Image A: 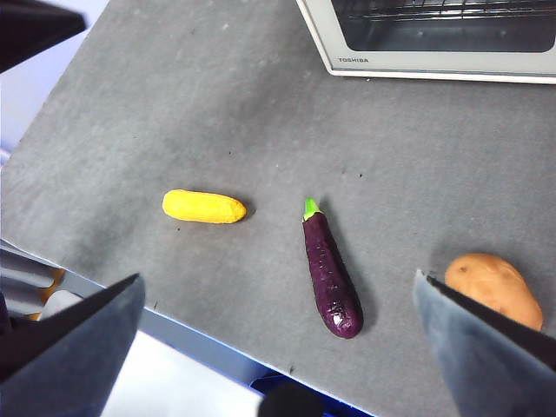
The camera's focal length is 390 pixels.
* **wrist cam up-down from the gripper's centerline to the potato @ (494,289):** down by 117 mm
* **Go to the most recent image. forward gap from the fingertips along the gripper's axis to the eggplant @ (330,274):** 255 mm
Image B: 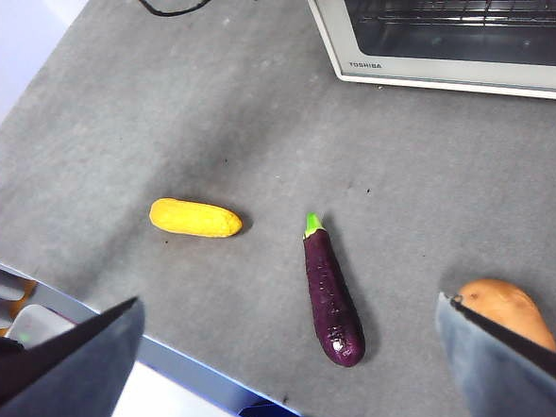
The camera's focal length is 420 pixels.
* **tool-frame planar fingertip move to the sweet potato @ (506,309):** right by 172 mm, down by 118 mm
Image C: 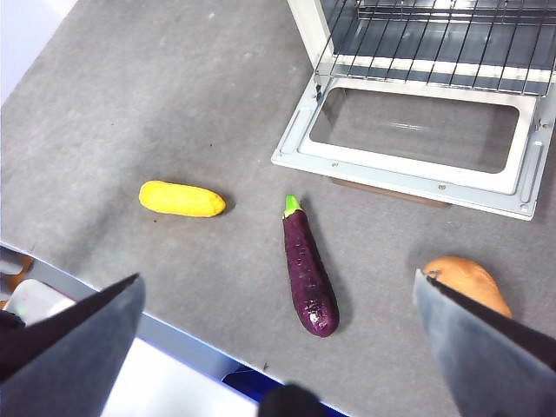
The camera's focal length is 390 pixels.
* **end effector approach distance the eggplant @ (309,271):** 258 mm
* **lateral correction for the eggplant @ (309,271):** right
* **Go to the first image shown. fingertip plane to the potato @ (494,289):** 176 mm
